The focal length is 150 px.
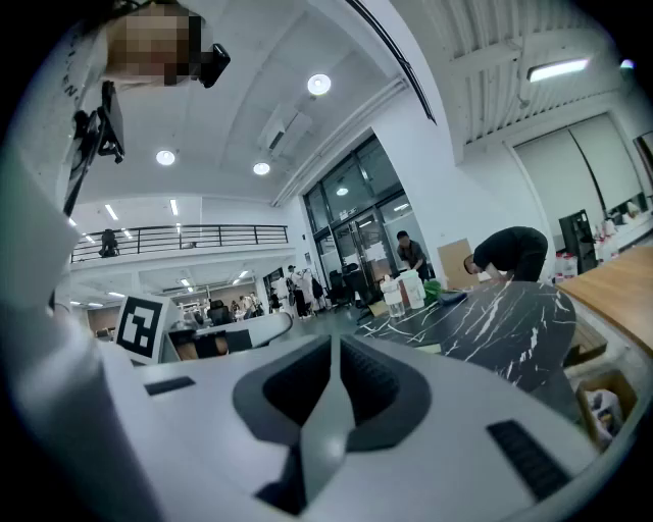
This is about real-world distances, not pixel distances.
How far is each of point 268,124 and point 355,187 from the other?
2.95m

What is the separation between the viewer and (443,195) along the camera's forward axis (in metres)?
2.47

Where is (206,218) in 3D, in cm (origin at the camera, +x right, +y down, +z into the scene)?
(-372.2, -121.6, 378.8)

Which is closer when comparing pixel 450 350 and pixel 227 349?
pixel 227 349

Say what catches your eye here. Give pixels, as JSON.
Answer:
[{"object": "table", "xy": [500, 317]}]

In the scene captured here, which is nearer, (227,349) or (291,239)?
(227,349)

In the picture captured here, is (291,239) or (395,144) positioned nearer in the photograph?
(395,144)

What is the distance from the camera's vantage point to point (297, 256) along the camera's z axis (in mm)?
5551

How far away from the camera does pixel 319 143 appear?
12.850ft

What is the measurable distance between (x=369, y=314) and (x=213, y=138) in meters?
5.92

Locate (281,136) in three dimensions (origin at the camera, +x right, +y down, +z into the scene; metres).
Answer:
(-1.281, -3.140, 3.206)

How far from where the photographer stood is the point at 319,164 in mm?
4512

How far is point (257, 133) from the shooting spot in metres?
3.39

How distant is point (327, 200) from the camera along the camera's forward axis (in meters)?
5.07

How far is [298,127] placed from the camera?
331.8 cm

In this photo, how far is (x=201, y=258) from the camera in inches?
133.90

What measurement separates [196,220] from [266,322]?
206.68 inches

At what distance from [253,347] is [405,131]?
423.1 cm
